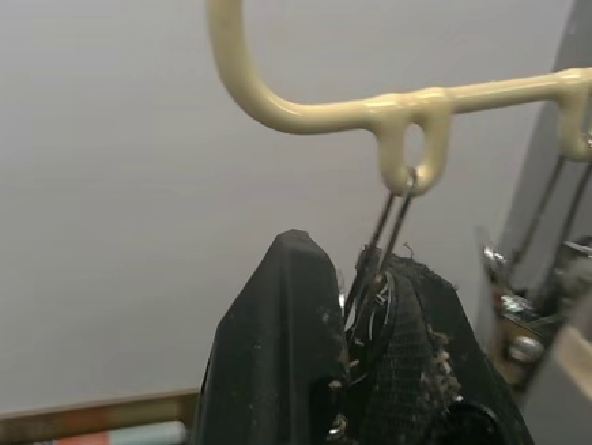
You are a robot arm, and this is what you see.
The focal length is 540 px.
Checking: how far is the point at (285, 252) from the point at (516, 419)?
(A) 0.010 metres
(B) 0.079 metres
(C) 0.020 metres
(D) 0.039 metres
D
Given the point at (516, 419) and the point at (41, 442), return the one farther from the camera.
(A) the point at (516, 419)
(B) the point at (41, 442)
B
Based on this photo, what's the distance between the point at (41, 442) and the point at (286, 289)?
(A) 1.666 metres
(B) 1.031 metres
B
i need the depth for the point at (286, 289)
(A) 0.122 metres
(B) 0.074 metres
B
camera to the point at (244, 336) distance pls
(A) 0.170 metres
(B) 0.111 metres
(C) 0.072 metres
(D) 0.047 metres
C
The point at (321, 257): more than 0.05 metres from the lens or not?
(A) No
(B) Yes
B
